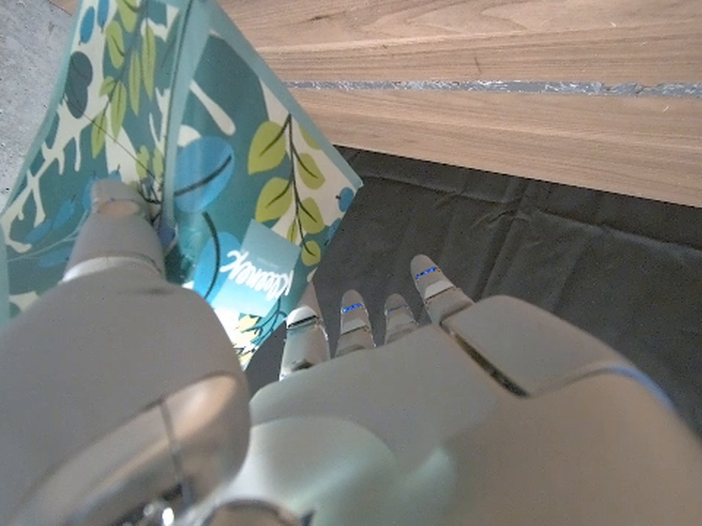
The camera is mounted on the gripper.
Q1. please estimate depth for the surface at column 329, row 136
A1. 0.771 m.

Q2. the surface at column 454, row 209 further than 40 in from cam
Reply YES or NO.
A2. NO

